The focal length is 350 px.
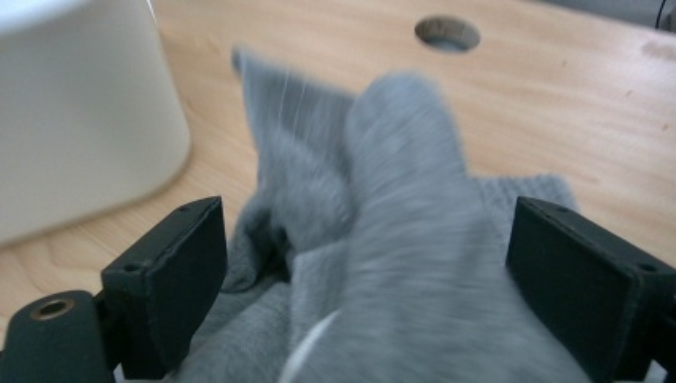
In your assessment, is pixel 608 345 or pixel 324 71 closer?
pixel 608 345

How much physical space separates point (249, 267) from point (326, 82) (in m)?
0.132

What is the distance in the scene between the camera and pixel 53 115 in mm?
115

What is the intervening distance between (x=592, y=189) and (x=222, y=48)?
247 mm

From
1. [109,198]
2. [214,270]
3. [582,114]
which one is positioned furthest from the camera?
[582,114]

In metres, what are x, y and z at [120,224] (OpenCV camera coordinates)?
(-0.103, 0.016, 0.164)

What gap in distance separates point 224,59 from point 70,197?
0.135 metres

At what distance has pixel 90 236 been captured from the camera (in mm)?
160

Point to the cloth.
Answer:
(399, 198)

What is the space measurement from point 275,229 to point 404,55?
0.160 meters

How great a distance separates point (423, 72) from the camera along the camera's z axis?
234 mm

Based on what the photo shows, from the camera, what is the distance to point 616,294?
6.4 cm

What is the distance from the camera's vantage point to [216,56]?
240mm

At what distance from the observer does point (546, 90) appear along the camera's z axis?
22.7 cm

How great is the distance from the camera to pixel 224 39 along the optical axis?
0.829ft

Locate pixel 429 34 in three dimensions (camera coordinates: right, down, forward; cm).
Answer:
(7.2, -12.2, 26.8)

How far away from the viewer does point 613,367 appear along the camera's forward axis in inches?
2.55

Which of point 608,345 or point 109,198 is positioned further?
point 109,198
